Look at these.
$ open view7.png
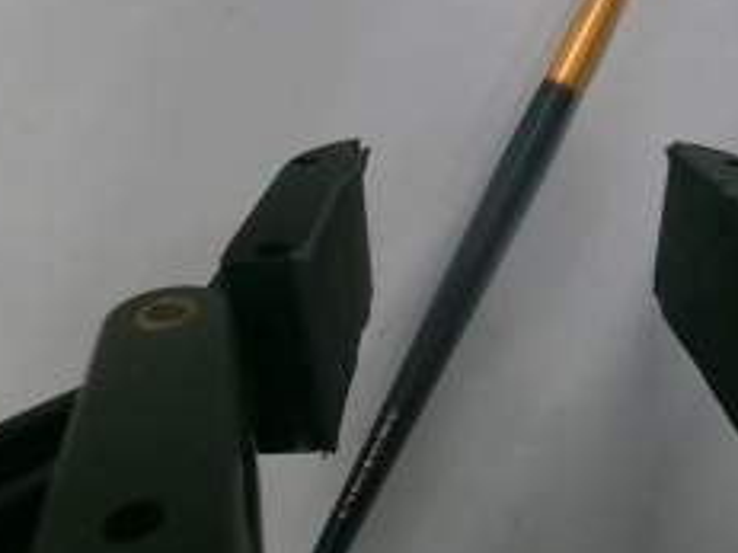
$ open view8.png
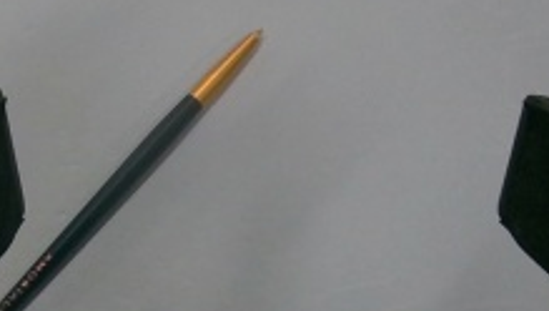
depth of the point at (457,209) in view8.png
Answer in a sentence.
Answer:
The camera is separated from the point at (457,209) in view8.png by 0.194 m.
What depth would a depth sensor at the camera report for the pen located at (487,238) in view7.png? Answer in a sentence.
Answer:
From the lens, the pen located at (487,238) in view7.png is about 0.135 m away.
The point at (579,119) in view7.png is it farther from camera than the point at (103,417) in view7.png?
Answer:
Yes
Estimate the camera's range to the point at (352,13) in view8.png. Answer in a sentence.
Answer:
Seen from the camera, the point at (352,13) in view8.png lies at a depth of 0.221 m.
